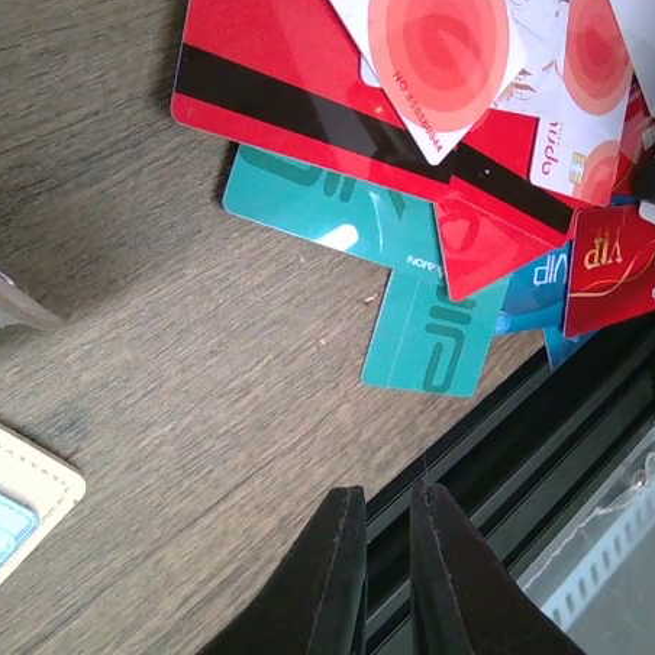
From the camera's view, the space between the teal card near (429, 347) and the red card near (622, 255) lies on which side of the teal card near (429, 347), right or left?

Right.

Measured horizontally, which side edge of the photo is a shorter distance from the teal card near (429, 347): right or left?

Right.

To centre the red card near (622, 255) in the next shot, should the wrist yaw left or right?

Right.

